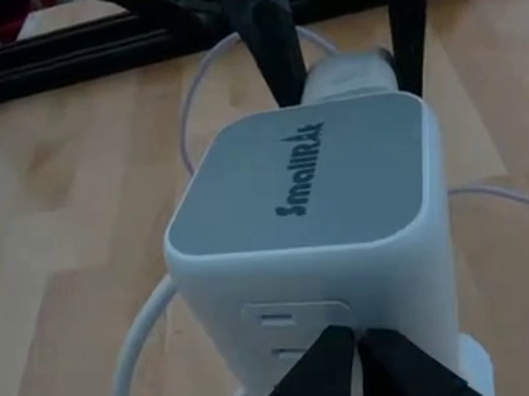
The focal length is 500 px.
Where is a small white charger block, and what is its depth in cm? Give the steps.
Location: (308, 247)
Endpoints: (169, 271), (448, 225)
Size in the image = √((448 - 169)² + (271 - 225)²) = 283 px
True size ≈ 5.6 cm
Depth = focal length × true size / size in the image = 500 × 5.6 / 283 = 9.9 cm
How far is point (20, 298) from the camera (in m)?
0.317
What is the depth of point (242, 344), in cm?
11.2
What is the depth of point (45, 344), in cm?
29.1
